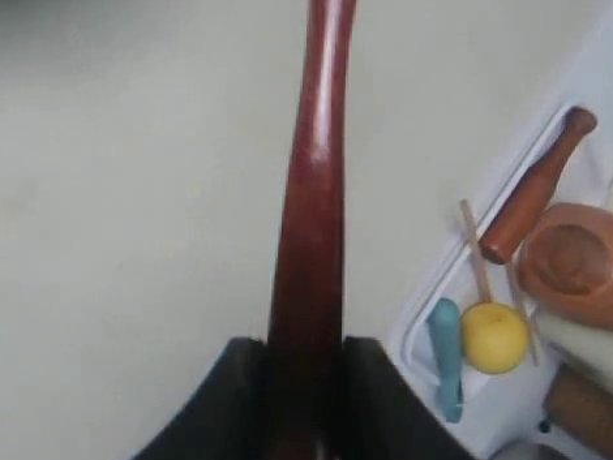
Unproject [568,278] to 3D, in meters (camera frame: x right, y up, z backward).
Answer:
(0.223, -0.041, -0.552)

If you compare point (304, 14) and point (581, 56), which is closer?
point (304, 14)

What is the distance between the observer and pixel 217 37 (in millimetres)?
295

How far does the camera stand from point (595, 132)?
61.5 centimetres

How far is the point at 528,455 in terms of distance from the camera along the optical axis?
761 millimetres

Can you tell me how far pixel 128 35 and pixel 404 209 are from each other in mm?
245

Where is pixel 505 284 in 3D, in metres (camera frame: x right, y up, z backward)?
(0.183, -0.050, -0.593)

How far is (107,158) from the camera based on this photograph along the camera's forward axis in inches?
11.06

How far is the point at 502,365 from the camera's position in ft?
1.751

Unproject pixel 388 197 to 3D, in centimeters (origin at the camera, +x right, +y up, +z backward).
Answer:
(5.5, 2.2, -43.5)

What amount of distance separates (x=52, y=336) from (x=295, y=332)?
223 millimetres

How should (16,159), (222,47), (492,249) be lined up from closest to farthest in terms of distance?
(16,159)
(222,47)
(492,249)

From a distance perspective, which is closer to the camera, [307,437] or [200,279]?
[307,437]

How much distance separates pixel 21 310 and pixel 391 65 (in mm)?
243

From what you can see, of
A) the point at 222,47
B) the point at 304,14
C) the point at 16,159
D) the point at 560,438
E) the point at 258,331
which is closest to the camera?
the point at 16,159

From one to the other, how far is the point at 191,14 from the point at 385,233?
0.724ft

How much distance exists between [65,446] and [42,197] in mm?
137

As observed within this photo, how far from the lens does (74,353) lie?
0.310m

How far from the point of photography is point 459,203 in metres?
0.499

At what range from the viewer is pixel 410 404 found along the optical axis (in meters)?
0.092

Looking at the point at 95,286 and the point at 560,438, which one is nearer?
the point at 95,286

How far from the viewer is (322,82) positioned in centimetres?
11.1

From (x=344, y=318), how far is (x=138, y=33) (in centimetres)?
25.6
